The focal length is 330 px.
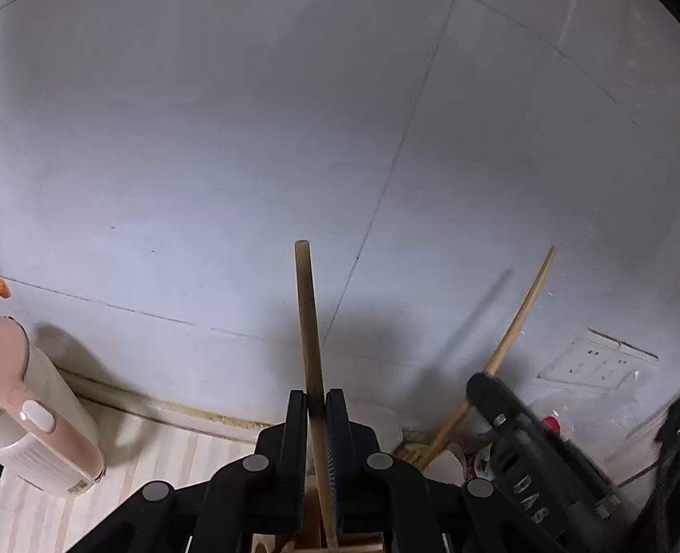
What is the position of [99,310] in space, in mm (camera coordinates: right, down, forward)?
(-230, 26, 246)

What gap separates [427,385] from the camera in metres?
0.314

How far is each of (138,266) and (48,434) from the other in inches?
6.28

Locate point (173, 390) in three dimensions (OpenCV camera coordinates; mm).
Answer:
(-198, 133, 332)

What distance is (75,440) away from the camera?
176 mm

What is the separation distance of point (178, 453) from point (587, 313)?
0.501 meters

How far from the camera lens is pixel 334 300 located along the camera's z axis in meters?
0.243

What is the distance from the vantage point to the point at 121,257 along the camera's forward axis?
0.210 metres

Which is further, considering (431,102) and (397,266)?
(397,266)

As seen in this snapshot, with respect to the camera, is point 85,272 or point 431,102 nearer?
point 431,102

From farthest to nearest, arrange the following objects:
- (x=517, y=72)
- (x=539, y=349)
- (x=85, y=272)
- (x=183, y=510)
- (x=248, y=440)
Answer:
(x=248, y=440) → (x=539, y=349) → (x=85, y=272) → (x=517, y=72) → (x=183, y=510)

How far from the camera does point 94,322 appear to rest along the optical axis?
0.846 ft

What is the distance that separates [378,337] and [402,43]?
0.218m

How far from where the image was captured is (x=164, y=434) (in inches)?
13.73

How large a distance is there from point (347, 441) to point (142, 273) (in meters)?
0.216

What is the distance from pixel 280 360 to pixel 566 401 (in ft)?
1.206

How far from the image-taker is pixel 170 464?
321 mm

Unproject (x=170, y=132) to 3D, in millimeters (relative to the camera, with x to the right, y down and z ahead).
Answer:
(-95, -87, 156)

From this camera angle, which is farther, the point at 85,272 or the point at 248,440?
the point at 248,440

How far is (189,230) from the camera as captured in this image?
0.201 m

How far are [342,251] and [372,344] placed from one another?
100 mm

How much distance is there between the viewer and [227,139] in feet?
0.537

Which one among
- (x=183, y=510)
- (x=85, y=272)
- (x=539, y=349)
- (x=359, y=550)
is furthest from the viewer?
(x=539, y=349)
